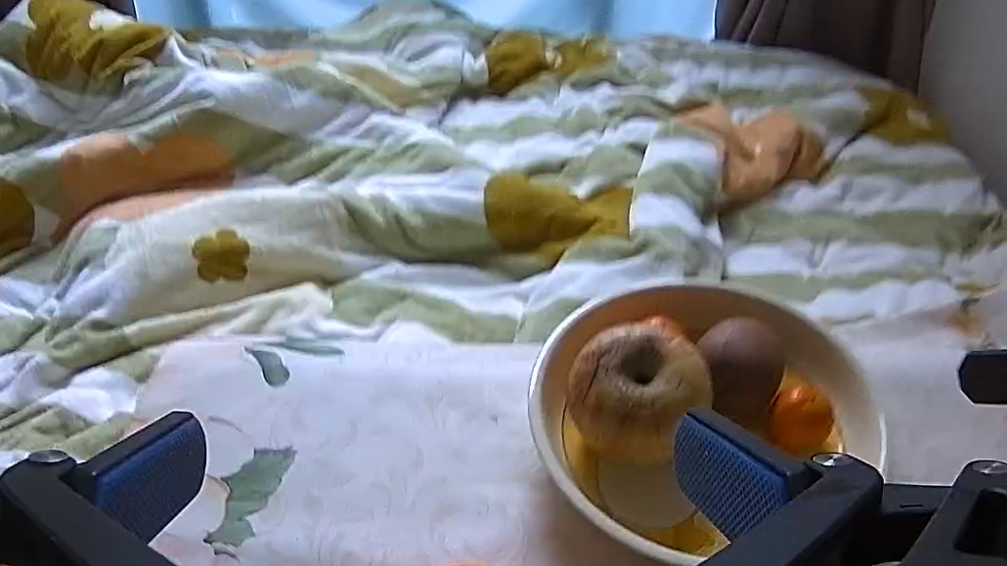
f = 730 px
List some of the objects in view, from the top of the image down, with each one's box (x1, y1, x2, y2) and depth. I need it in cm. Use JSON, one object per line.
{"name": "brown round fruit", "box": [698, 317, 786, 432], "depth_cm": 35.8}
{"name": "brown round fruit", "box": [567, 321, 712, 464], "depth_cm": 32.5}

